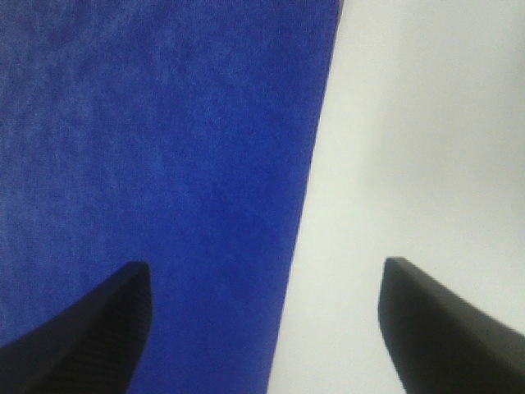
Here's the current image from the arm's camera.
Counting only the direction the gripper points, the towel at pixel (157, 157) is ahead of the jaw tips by 8.0 in.
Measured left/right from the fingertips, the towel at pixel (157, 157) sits 3.0 in to the left.
